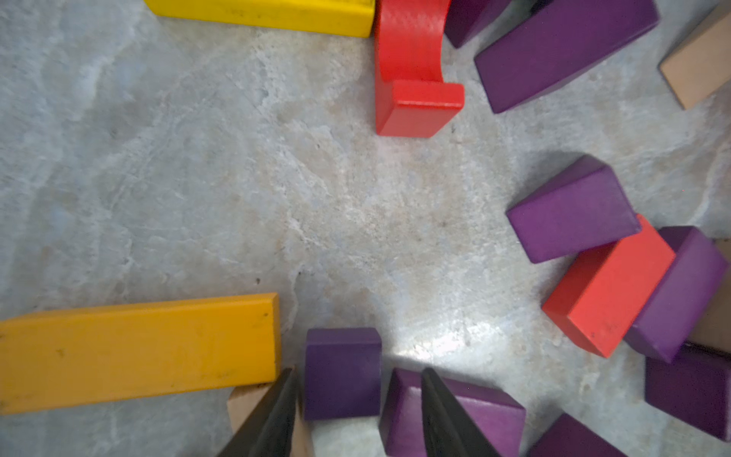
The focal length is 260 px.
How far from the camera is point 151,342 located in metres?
0.090

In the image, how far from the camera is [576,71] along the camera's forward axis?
0.107m

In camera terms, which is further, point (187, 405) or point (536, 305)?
point (536, 305)

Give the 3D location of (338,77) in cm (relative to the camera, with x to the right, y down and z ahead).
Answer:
(-1.0, -6.5, 11.5)

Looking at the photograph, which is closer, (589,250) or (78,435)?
(78,435)

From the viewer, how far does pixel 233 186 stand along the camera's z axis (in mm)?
108

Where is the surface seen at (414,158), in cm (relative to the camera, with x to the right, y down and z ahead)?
(2.5, -3.2, 12.0)

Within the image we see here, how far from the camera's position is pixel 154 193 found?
0.340 feet

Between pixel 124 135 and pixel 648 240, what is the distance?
0.234 m

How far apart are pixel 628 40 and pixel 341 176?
12.1 cm

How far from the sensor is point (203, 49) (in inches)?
4.21

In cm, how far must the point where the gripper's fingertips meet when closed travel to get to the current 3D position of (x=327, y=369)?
1.3

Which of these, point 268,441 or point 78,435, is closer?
point 268,441

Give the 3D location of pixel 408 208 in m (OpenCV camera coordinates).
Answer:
(0.022, -0.010, 0.119)

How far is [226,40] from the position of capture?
0.356ft

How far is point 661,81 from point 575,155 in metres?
0.067

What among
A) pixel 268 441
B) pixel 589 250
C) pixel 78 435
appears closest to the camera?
pixel 268 441

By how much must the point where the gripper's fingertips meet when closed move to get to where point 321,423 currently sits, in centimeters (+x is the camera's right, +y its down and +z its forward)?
(-1.7, 2.8, 1.7)

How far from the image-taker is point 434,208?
0.121 meters

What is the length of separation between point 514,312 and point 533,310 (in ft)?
0.036

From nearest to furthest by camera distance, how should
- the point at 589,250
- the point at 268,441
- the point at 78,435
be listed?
the point at 268,441
the point at 78,435
the point at 589,250

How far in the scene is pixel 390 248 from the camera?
0.117m

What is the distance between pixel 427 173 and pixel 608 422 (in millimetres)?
154

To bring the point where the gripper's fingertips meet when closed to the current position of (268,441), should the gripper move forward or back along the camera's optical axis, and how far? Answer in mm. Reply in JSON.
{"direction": "back", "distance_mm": 29}

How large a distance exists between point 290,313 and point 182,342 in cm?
3.9

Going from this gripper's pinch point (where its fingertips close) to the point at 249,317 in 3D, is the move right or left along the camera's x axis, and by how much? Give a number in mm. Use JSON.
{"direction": "left", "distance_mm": 41}

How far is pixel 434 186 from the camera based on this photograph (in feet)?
0.397
